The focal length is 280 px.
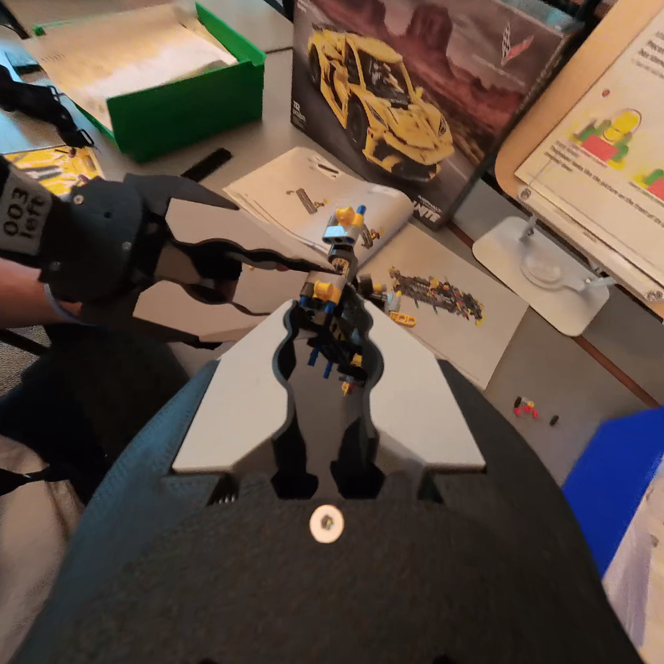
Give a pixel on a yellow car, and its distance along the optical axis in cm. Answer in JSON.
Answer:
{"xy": [413, 90], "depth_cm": 39.2}

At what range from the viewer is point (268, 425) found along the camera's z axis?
72 millimetres

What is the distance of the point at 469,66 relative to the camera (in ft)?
1.110

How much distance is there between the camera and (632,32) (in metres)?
0.288

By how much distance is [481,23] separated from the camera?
310mm

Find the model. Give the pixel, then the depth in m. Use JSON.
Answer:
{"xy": [330, 323], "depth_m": 0.152}

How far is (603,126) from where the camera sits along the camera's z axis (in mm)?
320

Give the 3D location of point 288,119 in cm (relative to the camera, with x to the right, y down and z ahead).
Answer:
(-9.1, -44.6, 58.6)

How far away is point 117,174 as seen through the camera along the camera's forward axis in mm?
461

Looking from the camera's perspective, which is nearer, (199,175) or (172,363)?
(172,363)

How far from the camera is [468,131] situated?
14.91 inches

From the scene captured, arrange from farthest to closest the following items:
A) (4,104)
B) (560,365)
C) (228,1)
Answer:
(228,1), (4,104), (560,365)

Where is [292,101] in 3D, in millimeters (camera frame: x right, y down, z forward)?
(-78, -448, 542)

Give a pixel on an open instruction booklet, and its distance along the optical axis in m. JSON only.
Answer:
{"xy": [316, 201], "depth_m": 0.496}

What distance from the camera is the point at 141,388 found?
0.312 m

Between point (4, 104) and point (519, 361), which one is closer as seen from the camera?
point (519, 361)

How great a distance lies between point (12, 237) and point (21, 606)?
0.955 ft

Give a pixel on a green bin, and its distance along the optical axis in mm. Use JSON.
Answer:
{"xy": [186, 108], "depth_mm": 460}

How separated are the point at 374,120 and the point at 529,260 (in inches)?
14.19

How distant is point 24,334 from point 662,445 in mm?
1484

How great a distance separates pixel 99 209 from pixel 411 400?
0.642ft
